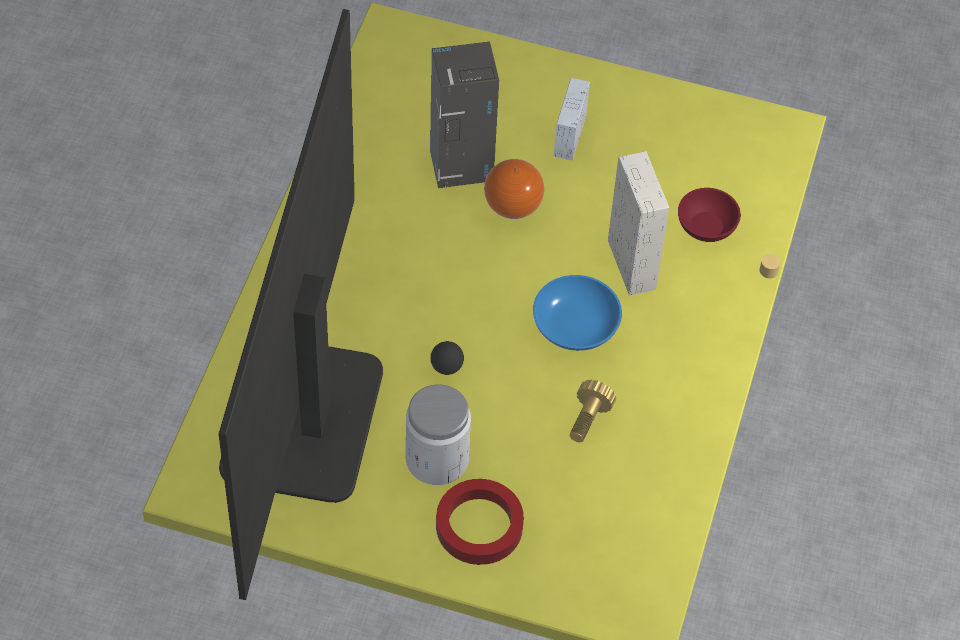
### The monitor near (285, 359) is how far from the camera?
2.60 meters

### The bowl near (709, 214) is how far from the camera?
3.03 meters

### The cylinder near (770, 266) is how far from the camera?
2.97 meters

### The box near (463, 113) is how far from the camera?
2.93 meters

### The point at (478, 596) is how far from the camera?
2.70 meters

